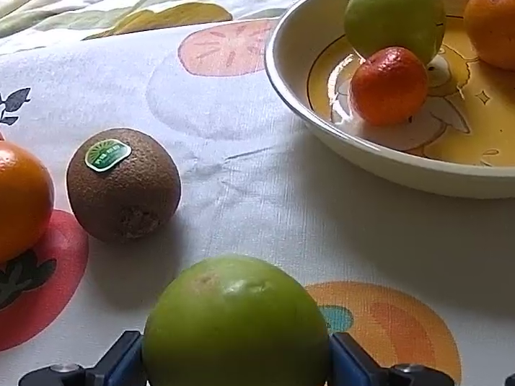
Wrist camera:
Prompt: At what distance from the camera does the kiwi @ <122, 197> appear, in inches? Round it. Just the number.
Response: 9

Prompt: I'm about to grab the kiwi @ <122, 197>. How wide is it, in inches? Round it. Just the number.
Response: 2

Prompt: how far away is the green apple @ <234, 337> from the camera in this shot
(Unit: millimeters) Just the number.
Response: 119

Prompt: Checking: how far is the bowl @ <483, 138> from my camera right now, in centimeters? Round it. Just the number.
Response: 24

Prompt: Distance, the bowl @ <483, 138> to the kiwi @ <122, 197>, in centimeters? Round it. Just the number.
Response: 17

